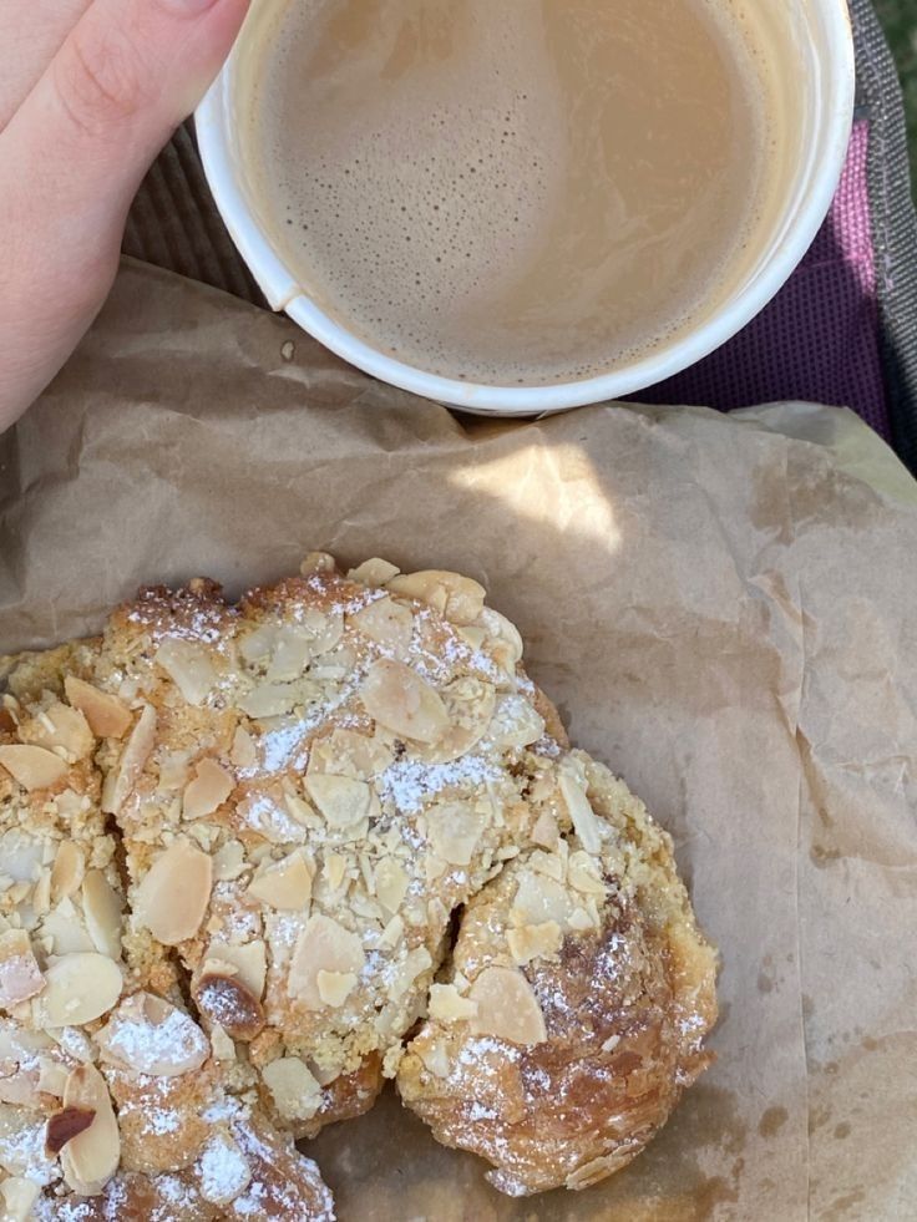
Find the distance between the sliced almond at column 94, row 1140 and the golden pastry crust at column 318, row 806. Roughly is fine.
5 centimeters

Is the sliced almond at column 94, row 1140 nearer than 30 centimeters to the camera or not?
Yes

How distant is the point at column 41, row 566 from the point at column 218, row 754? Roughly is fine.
4 centimeters

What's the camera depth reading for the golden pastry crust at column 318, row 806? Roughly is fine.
26 centimeters

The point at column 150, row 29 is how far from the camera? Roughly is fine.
24 centimeters

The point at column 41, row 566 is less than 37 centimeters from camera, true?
Yes

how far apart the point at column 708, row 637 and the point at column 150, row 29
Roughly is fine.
12 centimeters

